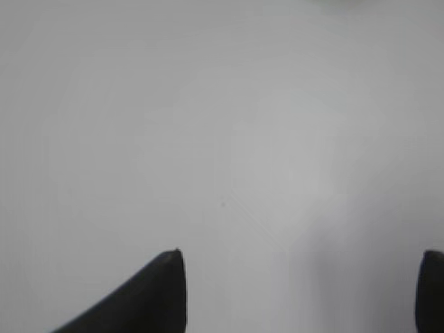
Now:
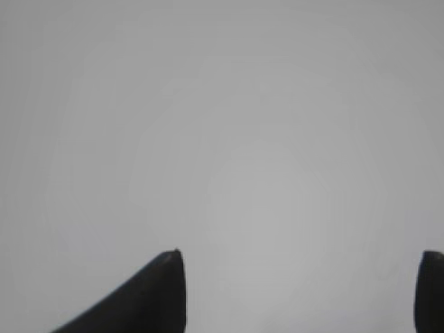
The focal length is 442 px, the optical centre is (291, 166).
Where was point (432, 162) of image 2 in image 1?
[406, 253]
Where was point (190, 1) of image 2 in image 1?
[119, 94]
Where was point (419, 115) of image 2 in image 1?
[385, 196]
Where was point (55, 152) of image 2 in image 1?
[35, 300]
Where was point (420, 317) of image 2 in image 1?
on the gripper
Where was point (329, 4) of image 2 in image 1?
[269, 66]
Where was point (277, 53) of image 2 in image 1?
[223, 144]
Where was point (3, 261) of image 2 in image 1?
out of view
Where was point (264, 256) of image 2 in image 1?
out of view
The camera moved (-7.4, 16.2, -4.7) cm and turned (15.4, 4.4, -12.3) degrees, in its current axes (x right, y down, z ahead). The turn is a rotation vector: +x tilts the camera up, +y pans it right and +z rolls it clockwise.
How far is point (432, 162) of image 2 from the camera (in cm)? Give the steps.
Match in image 1: (406, 253)
Lens distortion: small
With the camera's turn undone = (406, 253) rotated by (-15.4, -4.4, 12.3) degrees = (344, 405)
Parallax in y = 405 - 162 = 243 px
Pixels from centre = 405 - 166 = 239 px
Depth = (focal length * move down - pixels from centre * move ahead) / parallax = (442 * 16.2 - 239 * (-4.7)) / 243 = (7160.4 - (-1123.3)) / 243 = 8283.7 / 243 = 34.1 cm
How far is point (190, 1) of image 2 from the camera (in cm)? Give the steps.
Match in image 1: (119, 94)
Lens distortion: small
With the camera's turn undone = (119, 94) rotated by (-15.4, -4.4, 12.3) degrees = (89, 173)
Parallax in y = 173 - 1 = 172 px
Pixels from centre = 173 - 166 = 7 px
Depth = (focal length * move down - pixels from centre * move ahead) / parallax = (442 * 16.2 - 7 * (-4.7)) / 172 = (7160.4 - (-32.9)) / 172 = 7193.3 / 172 = 41.8 cm
